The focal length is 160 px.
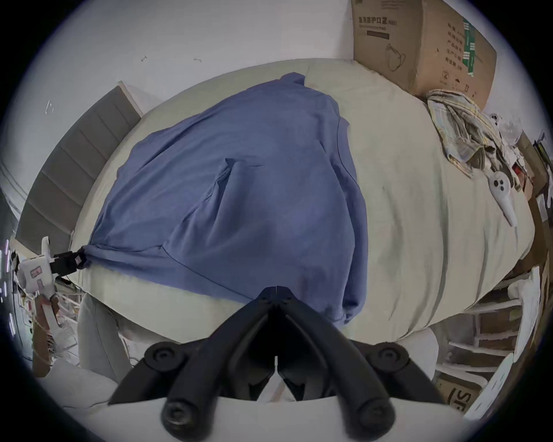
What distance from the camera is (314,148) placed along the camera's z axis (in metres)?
0.213

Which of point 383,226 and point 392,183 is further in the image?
point 392,183

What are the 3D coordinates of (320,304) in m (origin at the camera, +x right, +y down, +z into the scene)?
(0.041, 0.077, 0.135)

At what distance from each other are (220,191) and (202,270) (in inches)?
4.09

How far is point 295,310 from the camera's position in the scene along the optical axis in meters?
0.077

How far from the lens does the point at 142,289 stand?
7.02 inches

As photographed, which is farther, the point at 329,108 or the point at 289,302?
the point at 329,108

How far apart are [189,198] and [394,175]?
0.958 ft

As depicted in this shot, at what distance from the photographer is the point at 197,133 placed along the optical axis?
0.291 meters

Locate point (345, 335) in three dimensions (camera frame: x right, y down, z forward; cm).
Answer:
(6.4, 10.6, 11.9)

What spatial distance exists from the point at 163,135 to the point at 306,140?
0.436 metres

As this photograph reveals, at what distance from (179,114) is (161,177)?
0.391 meters

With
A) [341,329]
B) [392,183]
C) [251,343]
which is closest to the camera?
[251,343]

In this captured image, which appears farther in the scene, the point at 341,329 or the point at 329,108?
the point at 329,108

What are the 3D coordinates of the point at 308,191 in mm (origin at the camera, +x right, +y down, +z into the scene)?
(37, -35, 184)

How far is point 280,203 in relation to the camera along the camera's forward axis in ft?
0.605

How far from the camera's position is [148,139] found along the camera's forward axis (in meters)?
0.398

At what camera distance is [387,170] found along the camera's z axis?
0.620 feet

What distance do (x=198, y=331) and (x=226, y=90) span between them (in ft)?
2.255

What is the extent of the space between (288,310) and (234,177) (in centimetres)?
17.5

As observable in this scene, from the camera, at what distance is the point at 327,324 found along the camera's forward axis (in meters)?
0.064

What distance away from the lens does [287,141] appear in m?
0.230

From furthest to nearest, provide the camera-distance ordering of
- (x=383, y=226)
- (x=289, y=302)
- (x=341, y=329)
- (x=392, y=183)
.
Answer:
(x=392, y=183) > (x=383, y=226) > (x=341, y=329) > (x=289, y=302)
